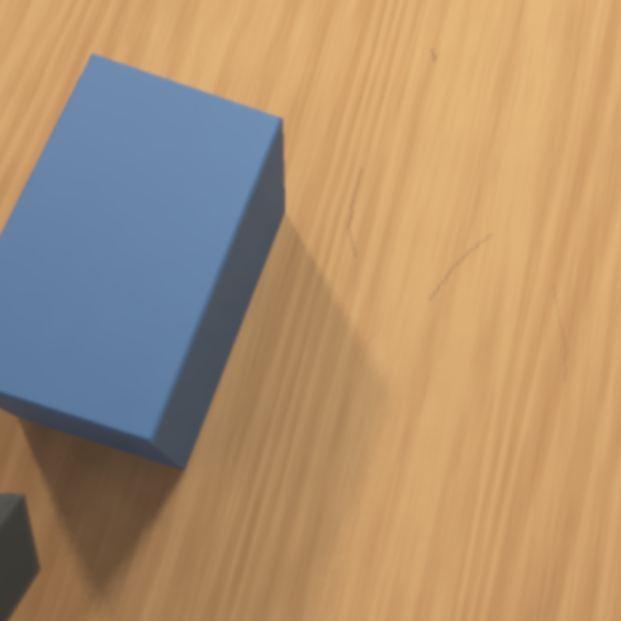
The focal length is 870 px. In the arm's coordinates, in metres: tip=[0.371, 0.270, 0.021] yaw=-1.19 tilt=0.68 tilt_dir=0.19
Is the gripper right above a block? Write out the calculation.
Block: pixel (125, 264)
Where the gripper would land if lowered vertically: (371, 541)
Offset right in the picture ≈ -0.045 m
Offset up in the picture ≈ 0.044 m
Picture right, in the arm's axes = (cos(yaw), sin(yaw)) = (cos(-1.19), sin(-1.19)) = (0.372, -0.928)
Picture up, in the arm's axes = (-sin(yaw), cos(yaw)) = (0.928, 0.372)
Move = offset right · picture right + offset up · picture up = -0.045 · (0.372, -0.928) + 0.044 · (0.928, 0.372) = (0.024, 0.058) m
Goal = tip + move = (0.371, 0.270) + (0.024, 0.058) = (0.395, 0.328) m
Distance to move = √(0.024² + 0.058²) = 0.063 m
Lined up (within 0.02 m)? 0.063 ≥ 0.02, so no
